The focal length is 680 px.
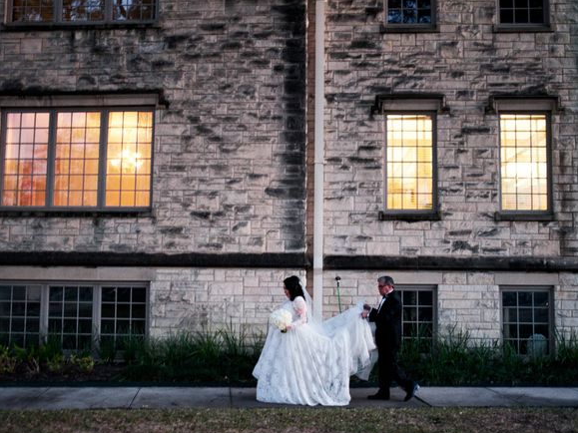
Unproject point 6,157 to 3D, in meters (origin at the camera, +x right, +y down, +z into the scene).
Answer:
(-5.61, -1.18, 13.45)

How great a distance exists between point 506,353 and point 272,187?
5.23 meters

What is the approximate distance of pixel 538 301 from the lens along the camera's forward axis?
1301cm

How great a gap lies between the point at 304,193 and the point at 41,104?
18.0 ft

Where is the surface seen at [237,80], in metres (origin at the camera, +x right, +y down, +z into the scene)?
(-1.01, -2.64, 13.16)

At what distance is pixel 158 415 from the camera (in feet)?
27.0

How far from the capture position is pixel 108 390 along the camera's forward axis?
10010mm

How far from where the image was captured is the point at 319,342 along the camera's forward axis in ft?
30.9

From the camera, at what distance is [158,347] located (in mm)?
12474

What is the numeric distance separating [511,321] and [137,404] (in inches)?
292

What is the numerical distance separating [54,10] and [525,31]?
937 centimetres

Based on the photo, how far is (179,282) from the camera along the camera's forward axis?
1279cm

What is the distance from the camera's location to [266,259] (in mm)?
12688

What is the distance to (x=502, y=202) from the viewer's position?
43.5 ft

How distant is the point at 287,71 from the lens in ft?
43.0

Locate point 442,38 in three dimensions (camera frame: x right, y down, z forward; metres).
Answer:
(3.03, -3.51, 13.40)

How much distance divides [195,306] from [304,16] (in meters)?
5.94

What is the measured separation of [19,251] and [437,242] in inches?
315
